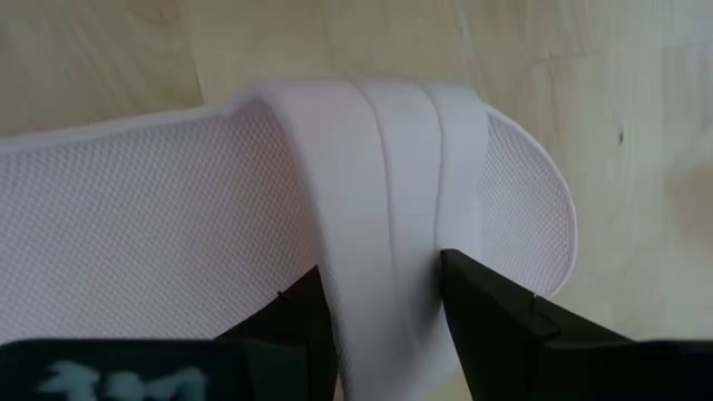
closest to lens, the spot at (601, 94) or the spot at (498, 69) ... spot at (498, 69)
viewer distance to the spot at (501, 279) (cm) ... 8.2
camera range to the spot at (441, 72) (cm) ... 14.8
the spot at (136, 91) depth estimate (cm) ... 11.1
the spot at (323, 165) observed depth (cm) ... 8.8
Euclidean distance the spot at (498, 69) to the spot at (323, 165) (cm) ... 11.1
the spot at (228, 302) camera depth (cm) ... 11.9
